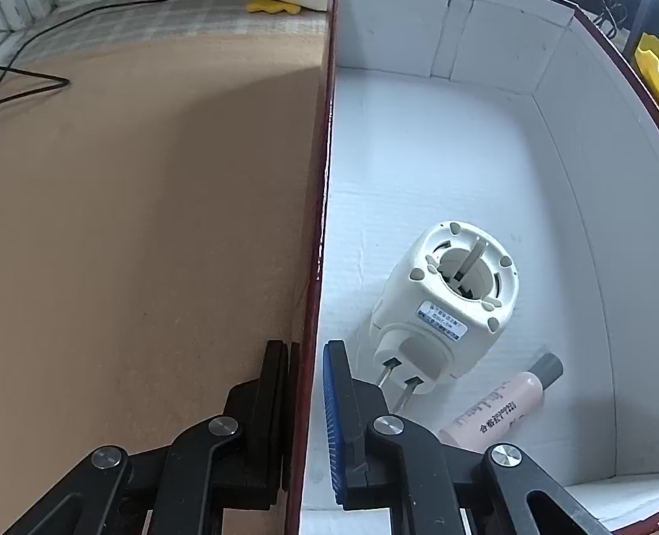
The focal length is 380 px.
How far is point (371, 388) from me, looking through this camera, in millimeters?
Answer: 95 millimeters
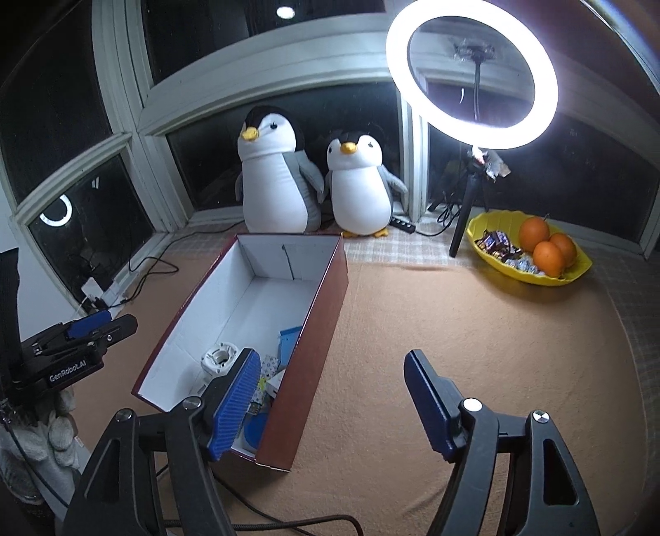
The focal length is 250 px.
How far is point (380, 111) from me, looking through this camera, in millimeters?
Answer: 432 millimeters
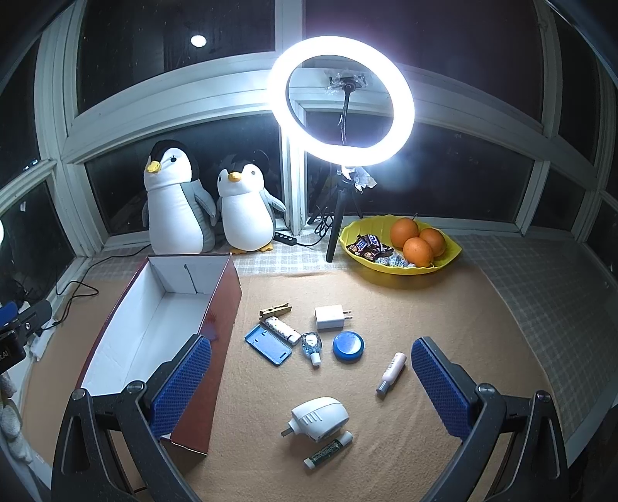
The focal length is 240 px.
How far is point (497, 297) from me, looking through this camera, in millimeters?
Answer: 440 millimeters
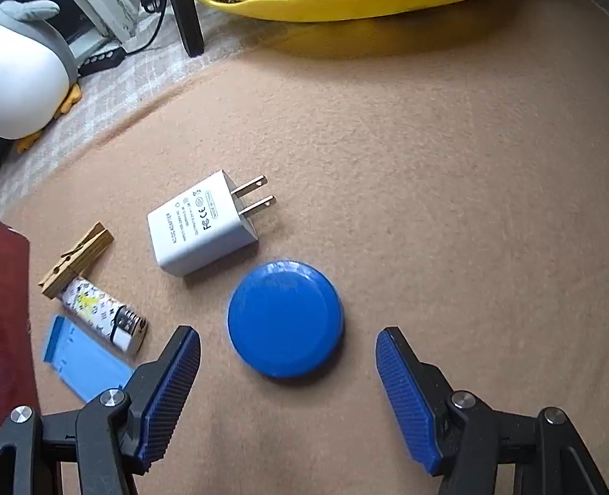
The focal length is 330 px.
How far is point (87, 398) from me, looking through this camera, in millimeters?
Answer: 153 millimeters
